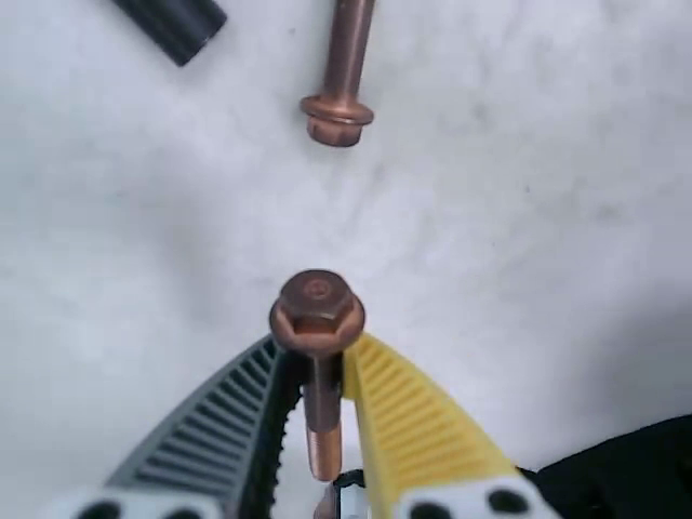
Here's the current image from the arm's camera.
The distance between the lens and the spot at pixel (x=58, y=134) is 0.150 m.
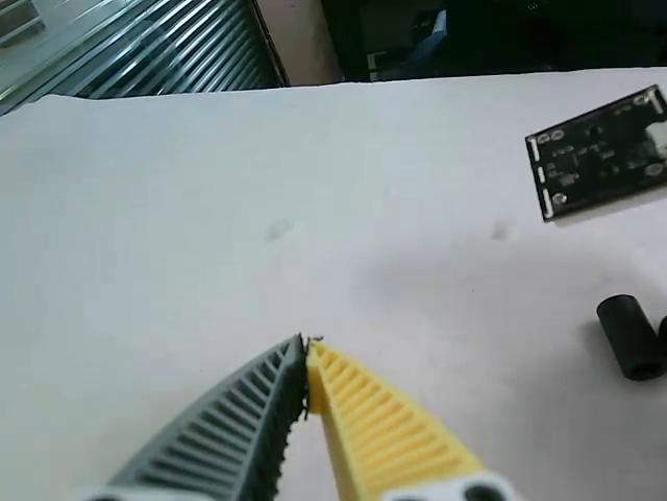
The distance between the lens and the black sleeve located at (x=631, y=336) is 0.201 m.
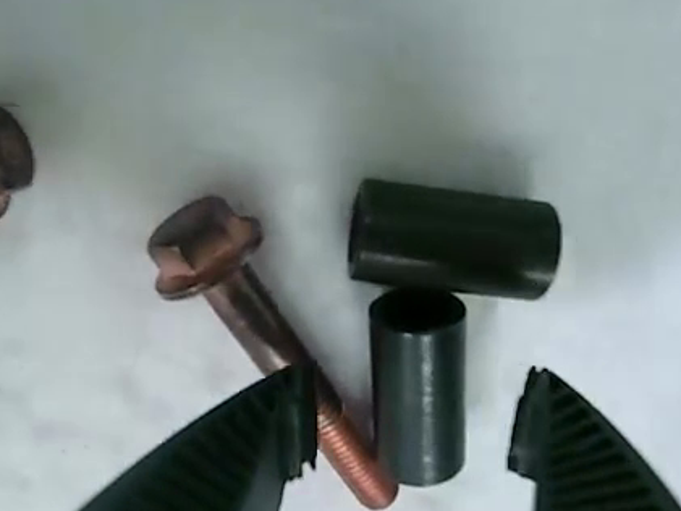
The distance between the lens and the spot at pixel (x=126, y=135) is 0.126 m.
